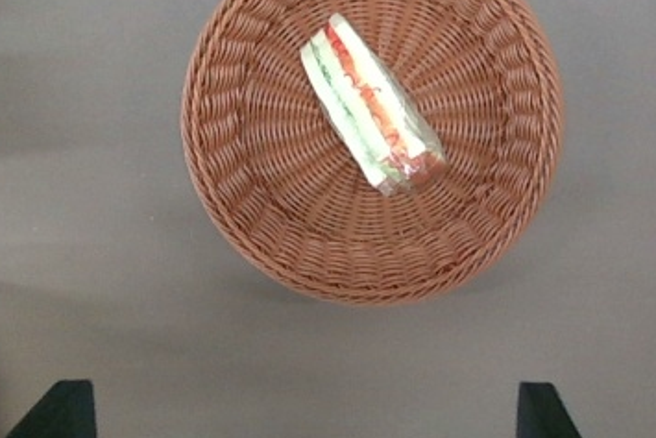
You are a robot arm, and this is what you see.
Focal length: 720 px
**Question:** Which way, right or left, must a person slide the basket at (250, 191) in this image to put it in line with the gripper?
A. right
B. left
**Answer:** A.

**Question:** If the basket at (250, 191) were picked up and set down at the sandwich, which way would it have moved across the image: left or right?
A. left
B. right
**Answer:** B.

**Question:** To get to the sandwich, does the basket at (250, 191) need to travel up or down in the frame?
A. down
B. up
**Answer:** B.

